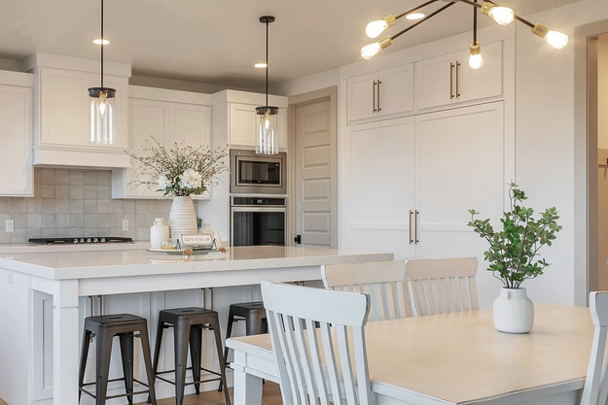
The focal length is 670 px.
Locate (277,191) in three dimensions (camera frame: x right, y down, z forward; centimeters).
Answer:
(-27, -10, 662)

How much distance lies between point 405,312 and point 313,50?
3.21m

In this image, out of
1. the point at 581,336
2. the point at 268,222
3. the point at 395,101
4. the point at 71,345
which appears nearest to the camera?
the point at 581,336

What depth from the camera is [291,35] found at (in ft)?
16.6

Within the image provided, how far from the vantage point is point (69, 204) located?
5954 mm

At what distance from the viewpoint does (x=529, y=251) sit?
222cm

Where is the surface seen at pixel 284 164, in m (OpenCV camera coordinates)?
(-0.20, -0.37, 6.69)

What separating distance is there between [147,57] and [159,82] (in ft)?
2.77

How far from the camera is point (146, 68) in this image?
6088mm

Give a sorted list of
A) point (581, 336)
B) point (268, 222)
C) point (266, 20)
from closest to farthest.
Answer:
point (581, 336)
point (266, 20)
point (268, 222)

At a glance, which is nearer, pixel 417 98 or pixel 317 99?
pixel 417 98

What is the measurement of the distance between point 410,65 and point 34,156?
314cm

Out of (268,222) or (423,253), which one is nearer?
(423,253)

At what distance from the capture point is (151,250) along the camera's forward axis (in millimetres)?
4070

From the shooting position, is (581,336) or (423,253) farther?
(423,253)

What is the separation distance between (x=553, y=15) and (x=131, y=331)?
341 cm

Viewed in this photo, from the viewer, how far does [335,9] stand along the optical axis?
448 cm

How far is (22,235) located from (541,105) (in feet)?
14.0

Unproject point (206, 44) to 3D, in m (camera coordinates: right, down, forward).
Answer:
(-0.77, -1.24, 5.28)

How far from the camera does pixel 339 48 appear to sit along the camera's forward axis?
5.45 m

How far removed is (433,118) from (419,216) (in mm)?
761

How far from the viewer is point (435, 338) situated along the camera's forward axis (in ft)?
7.09

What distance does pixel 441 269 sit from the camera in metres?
2.95
